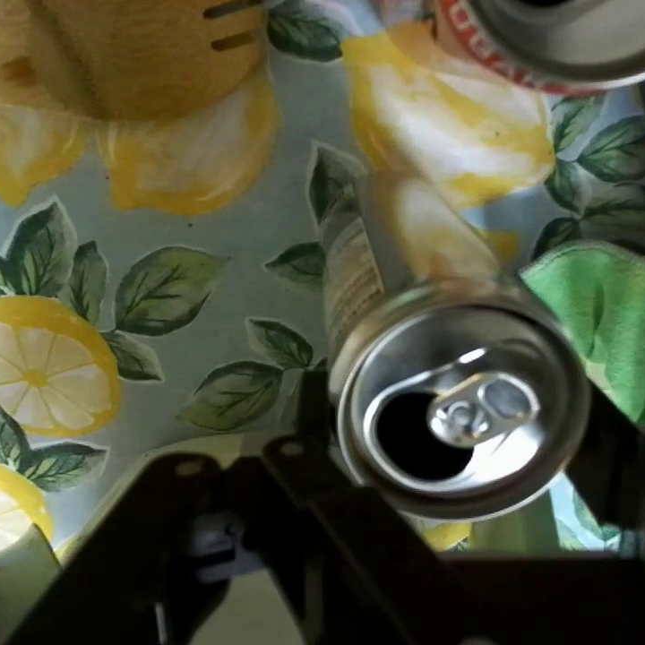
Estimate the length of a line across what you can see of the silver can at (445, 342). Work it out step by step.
Real span ≈ 5.1 cm
Edges: (338, 442), (514, 278)
Apparent span = √((514 - 338)² + (442 - 278)²) = 241 px
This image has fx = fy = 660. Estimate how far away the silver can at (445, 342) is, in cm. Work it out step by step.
Distance = focal length × real span / apparent span = 660 × 5.1 / 241 = 14.0 cm
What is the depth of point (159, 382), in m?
0.32
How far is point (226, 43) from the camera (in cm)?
24.7
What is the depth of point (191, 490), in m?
0.11
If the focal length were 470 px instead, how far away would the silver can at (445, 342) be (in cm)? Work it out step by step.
Distance = focal length × real span / apparent span = 470 × 5.1 / 241 = 9.9 cm
